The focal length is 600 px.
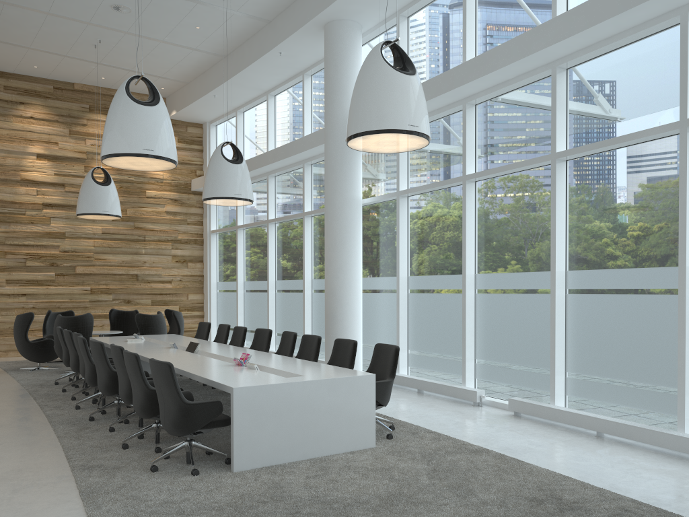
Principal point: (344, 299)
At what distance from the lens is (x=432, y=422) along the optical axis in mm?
7086

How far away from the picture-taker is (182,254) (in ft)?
53.0

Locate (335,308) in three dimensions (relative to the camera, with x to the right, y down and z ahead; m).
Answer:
(-0.16, 0.15, 10.21)

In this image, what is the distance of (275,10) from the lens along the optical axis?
431 inches

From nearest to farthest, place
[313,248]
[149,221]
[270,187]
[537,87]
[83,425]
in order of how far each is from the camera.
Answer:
[83,425], [537,87], [313,248], [270,187], [149,221]

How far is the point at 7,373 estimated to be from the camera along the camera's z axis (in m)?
11.3

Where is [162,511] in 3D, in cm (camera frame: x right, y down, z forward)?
(-128, 149, 421)

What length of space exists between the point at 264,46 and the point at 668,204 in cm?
840

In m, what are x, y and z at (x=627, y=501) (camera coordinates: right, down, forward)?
(2.09, 1.49, 4.41)

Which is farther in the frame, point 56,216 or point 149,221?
point 149,221

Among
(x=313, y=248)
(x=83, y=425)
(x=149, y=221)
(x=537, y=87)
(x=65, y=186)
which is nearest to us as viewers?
(x=83, y=425)

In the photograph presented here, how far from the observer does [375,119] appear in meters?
5.79

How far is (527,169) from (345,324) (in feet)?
13.2

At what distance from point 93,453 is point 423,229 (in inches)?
233

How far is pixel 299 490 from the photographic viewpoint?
15.2 feet

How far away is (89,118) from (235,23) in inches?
220

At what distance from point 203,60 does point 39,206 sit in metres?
5.30

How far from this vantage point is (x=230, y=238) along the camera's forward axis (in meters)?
15.7

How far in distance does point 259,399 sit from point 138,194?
11885 mm

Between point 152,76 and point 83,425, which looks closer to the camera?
point 83,425

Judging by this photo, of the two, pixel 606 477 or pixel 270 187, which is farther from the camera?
pixel 270 187

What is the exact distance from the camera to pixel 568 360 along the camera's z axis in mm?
7159

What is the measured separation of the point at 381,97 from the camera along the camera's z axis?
19.0 ft
